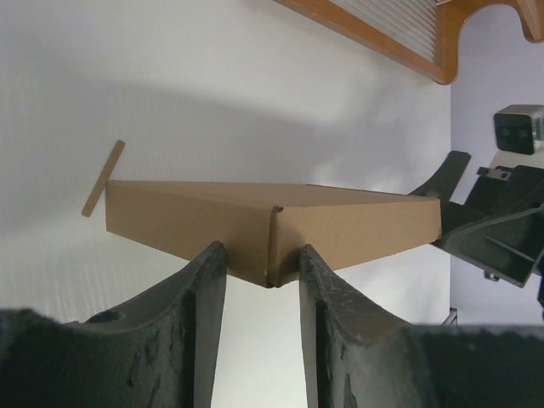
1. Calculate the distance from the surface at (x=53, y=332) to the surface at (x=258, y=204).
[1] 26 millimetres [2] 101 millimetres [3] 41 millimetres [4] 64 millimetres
[2] 101 millimetres
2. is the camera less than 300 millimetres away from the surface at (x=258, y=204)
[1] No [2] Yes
[2] Yes
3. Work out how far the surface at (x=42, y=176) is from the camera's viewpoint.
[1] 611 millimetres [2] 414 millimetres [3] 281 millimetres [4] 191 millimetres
[4] 191 millimetres
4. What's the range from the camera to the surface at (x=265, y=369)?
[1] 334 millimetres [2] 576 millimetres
[1] 334 millimetres
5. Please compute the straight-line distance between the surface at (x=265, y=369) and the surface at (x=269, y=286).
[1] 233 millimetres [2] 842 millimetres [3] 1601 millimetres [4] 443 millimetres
[1] 233 millimetres
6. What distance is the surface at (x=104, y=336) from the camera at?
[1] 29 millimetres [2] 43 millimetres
[2] 43 millimetres
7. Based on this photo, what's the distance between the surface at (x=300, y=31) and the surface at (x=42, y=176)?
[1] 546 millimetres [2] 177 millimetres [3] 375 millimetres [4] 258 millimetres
[4] 258 millimetres
